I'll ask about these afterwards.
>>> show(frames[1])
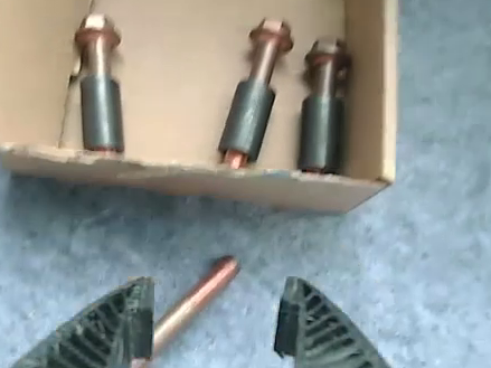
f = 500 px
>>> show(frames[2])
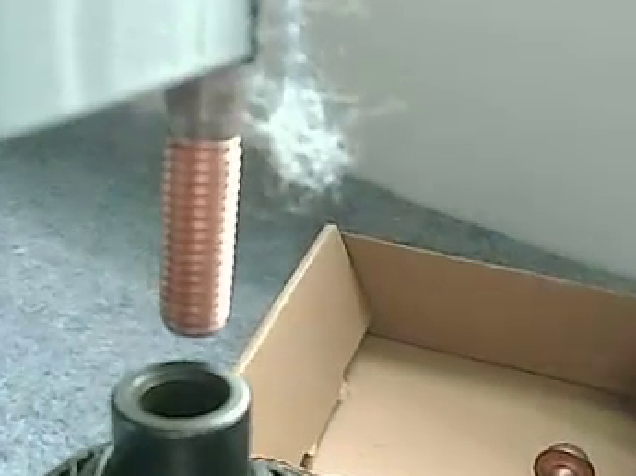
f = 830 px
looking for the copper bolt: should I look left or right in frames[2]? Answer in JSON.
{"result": "left"}

